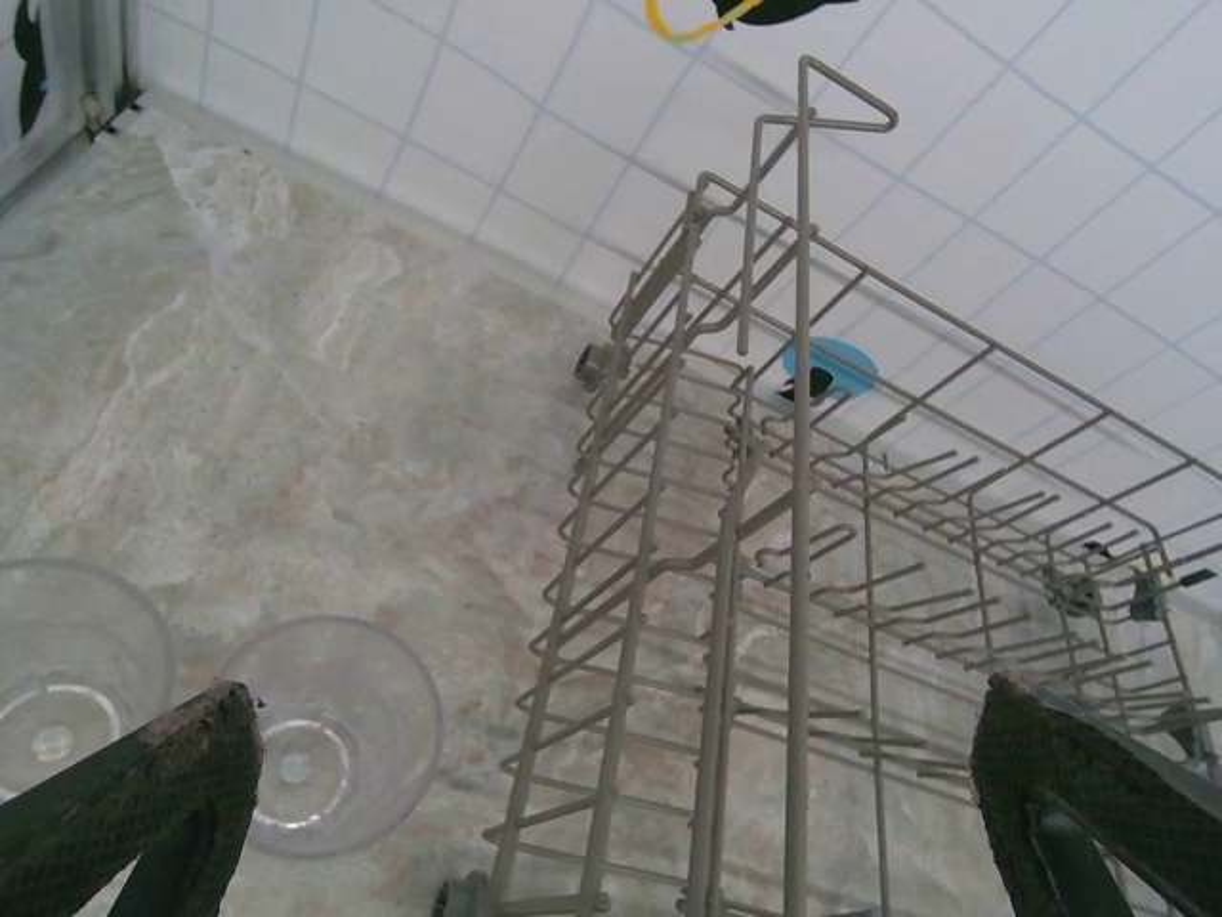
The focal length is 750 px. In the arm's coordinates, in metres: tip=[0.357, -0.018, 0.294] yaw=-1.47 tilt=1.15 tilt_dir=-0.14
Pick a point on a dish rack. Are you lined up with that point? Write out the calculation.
Dish rack: at (701, 801)
Where the gripper would land if lowered straight down: (296, 900)
Error right in the picture ≈ 0.067 m
Error up in the picture ≈ 0.009 m
Picture right, in the arm's axes = (cos(yaw), sin(yaw)) = (cos(-1.47), sin(-1.47)) = (0.101, -0.995)
Picture up, in the arm's axes = (-sin(yaw), cos(yaw)) = (0.995, 0.101)
Move = error right × picture right + error up × picture up = 0.067 × (0.101, -0.995) + 0.009 × (0.995, 0.101) = (0.016, -0.066) m
Target = tip + move = (0.357, -0.018) + (0.016, -0.066) = (0.373, -0.084) m
Length of the move = √(0.016² + (-0.066)²) = 0.068 m
Lined up (within 0.02 m)? 0.068 ≥ 0.02, so no
